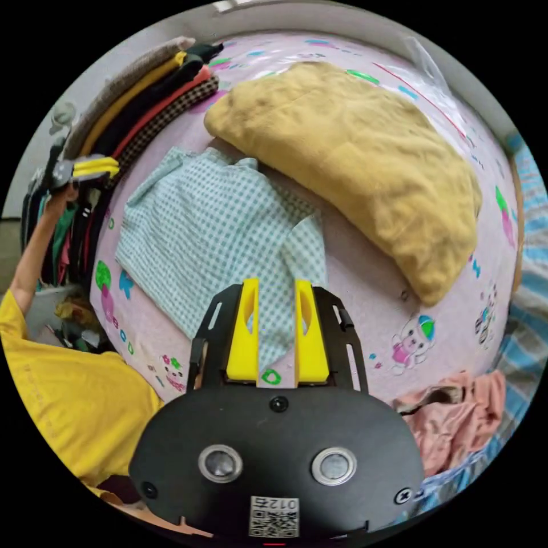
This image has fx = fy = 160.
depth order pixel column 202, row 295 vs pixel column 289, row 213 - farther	Pixel column 202, row 295
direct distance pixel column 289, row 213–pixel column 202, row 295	27.7 cm
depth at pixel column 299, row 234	29.0 cm
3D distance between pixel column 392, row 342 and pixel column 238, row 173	50.6 cm
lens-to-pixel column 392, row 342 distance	29.5 cm
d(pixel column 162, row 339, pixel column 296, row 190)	56.1 cm
